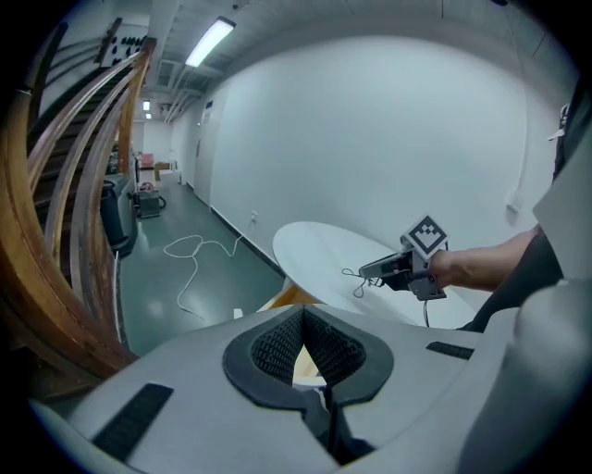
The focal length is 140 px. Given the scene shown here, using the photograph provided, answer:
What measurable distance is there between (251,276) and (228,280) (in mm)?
216

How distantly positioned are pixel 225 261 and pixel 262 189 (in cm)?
80.5

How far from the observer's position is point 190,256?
118.7cm

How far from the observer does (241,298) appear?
3.325 feet

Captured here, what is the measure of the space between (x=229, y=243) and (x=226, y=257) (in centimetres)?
25.7

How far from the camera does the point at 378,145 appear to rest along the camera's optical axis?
0.648 m

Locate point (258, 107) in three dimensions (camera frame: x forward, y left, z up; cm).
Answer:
(108.7, 41.2, 129.1)

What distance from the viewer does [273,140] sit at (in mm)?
1067

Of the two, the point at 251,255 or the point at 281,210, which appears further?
the point at 251,255

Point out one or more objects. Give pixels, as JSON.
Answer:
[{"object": "cable", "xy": [358, 293]}]

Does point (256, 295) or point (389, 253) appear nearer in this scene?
point (389, 253)

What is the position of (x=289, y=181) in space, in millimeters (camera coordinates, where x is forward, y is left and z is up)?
(1070, 83, 430)

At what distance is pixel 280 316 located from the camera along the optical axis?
86mm

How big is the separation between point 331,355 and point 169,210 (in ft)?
9.133

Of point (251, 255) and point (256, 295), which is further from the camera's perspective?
point (251, 255)

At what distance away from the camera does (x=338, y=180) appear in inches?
33.12

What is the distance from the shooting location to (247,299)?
3.355 ft

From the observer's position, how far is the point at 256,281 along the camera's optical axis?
3.960 ft
